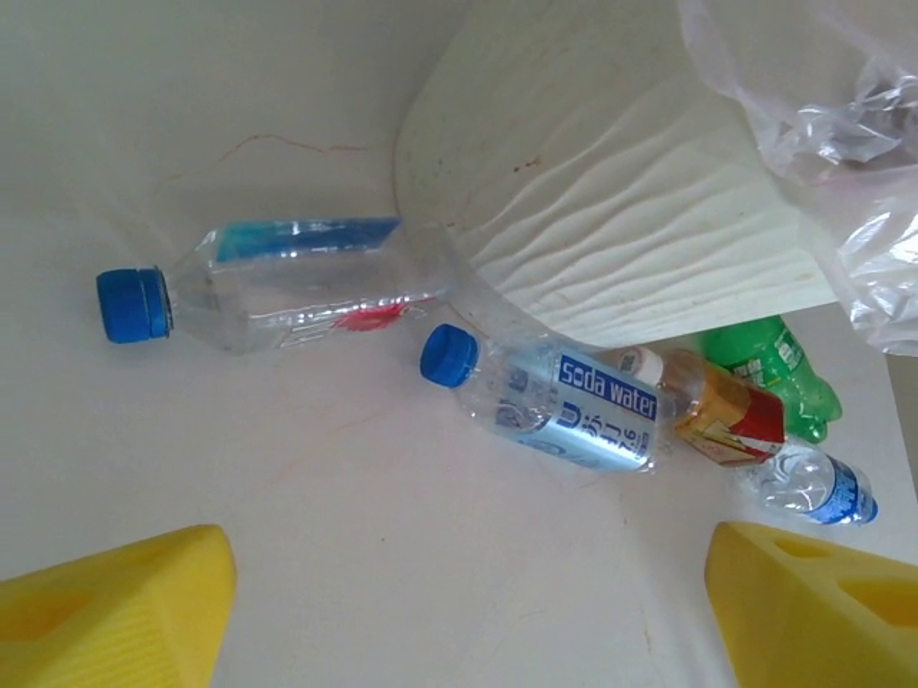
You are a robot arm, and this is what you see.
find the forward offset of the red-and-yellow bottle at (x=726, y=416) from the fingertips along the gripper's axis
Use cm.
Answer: 24.9 cm in the pointing direction.
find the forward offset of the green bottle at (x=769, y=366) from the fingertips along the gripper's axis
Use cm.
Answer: 30.6 cm in the pointing direction.
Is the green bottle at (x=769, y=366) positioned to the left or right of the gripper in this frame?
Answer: Going by the photo, right.
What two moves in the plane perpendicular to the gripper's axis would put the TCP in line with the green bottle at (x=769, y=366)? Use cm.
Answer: Go 23.0 cm right and 12.7 cm down.
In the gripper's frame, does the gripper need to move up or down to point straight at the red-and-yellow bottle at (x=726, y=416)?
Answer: Move the gripper down.
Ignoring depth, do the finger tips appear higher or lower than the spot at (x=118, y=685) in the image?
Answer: In the image, the finger tips appear higher than the spot at (x=118, y=685).
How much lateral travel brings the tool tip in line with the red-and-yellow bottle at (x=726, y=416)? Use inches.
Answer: 6.9 in right or so.
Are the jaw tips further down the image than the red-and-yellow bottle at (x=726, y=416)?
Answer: Yes.
